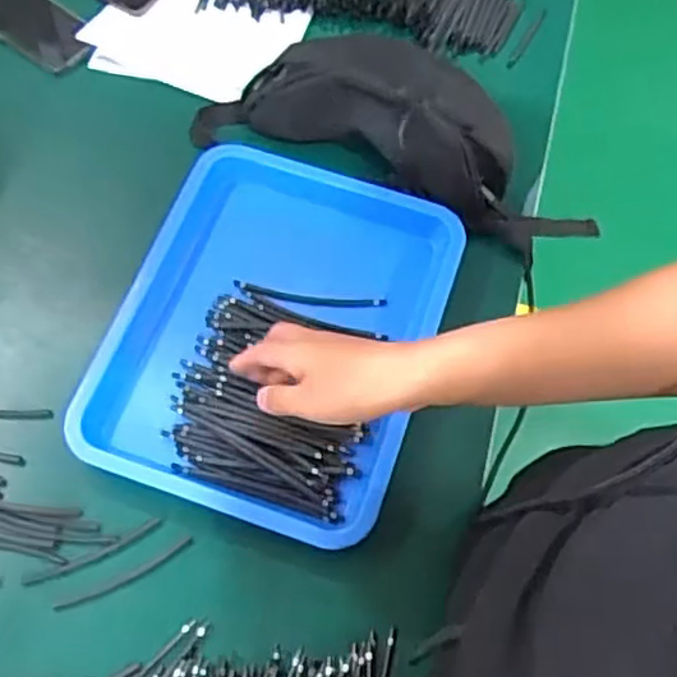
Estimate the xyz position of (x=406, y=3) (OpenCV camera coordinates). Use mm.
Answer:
(74, -363, 846)

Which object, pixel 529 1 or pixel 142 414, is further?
pixel 529 1

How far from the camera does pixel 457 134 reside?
2.397 feet

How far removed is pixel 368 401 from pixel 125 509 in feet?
0.835

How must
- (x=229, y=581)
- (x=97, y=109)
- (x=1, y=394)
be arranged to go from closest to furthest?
(x=229, y=581) < (x=1, y=394) < (x=97, y=109)

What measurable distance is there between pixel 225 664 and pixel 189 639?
33mm

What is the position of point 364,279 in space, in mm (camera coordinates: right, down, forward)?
(25, -56, 733)

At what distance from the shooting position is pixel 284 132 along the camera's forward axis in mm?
775

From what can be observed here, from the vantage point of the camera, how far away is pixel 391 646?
23.19 inches

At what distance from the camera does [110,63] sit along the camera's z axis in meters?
0.827

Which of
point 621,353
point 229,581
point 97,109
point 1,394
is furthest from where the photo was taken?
point 97,109

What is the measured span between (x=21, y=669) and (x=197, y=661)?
0.132 meters

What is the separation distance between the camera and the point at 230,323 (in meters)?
0.696

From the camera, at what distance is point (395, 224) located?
2.424 ft

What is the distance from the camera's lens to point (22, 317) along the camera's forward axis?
70.2 cm

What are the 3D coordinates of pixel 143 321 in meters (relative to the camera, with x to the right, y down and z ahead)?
(-0.179, -0.016, 0.711)

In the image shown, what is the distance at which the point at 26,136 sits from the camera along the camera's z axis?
811mm

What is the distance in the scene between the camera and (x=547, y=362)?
0.453 meters

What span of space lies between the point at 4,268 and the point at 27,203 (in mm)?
92

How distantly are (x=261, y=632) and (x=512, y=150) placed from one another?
494mm

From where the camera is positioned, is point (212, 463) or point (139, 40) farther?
point (139, 40)

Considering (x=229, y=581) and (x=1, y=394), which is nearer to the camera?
(x=229, y=581)

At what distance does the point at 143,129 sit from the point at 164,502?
411mm
